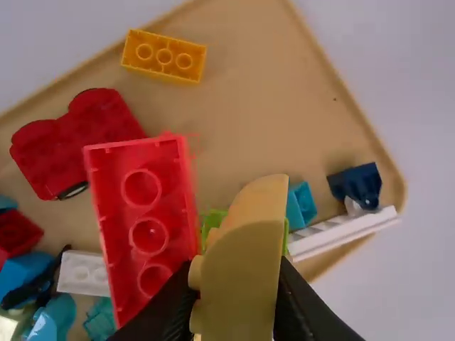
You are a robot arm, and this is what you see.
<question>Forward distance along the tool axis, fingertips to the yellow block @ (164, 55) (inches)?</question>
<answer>7.3 in ahead.</answer>
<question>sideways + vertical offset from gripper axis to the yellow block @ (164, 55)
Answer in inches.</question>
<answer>It's 2.3 in to the left and 2.3 in up.</answer>
